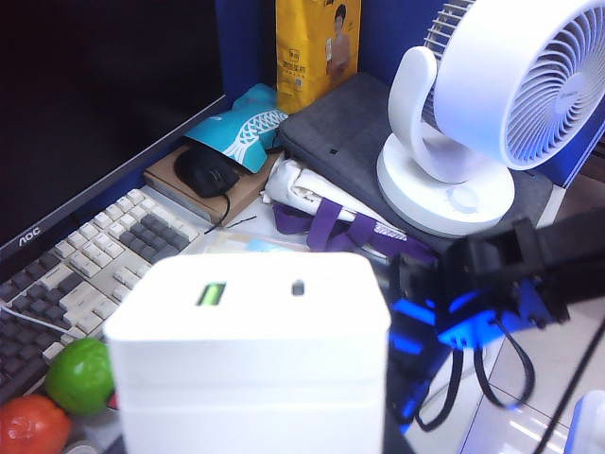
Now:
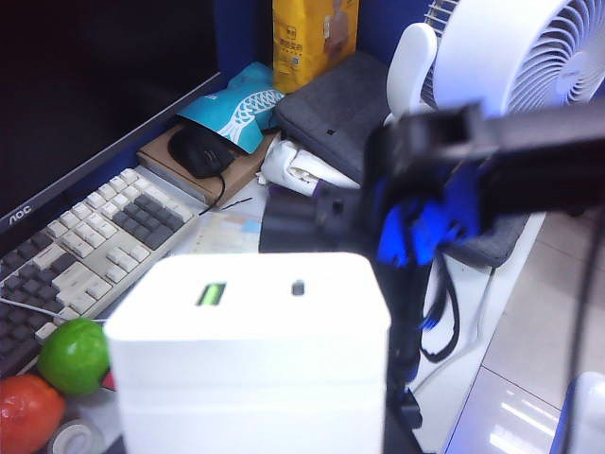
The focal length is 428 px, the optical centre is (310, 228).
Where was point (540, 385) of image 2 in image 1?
[547, 402]
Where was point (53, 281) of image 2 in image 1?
[60, 301]
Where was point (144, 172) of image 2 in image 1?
[150, 192]
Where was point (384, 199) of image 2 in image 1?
moved
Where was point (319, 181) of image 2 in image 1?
[322, 199]
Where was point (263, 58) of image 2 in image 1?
[266, 79]
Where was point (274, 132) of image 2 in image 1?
[278, 152]
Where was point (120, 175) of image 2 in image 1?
[127, 195]
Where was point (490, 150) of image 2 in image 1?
moved
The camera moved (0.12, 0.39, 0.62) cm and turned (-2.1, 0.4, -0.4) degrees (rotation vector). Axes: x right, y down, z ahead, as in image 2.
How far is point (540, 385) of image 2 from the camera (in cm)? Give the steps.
Same point in image 1: (547, 402)
Lens distortion: small
Without the rotation = (547, 402) rotated by (2.1, -0.4, 0.4) degrees = (539, 385)
Disparity in x = 539 - 540 = -1 px, too small to triangulate
Depth: about 135.7 cm
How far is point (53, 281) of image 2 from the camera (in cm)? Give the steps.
Same point in image 1: (60, 301)
Lens distortion: small
Without the rotation = (60, 301) rotated by (2.1, -0.4, 0.4) degrees = (57, 283)
Disparity in x = 57 - 53 = 4 px, too small to triangulate
Depth: about 52.2 cm
